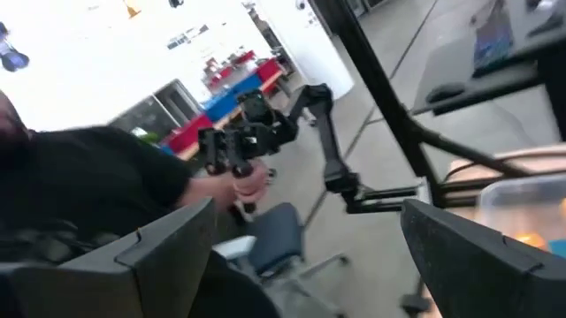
depth to the point at (249,48): 4.76 metres
the point at (171,40) ↔ the point at (499,129) distance: 4.13 metres
estimated depth of the point at (59,34): 3.54 metres
depth margin the point at (49,41) over the point at (499,129): 1.40 metres
distance from the point at (59,34) to the point at (249,48): 2.56 metres
camera-to-point at (449,82) distance: 1.00 metres
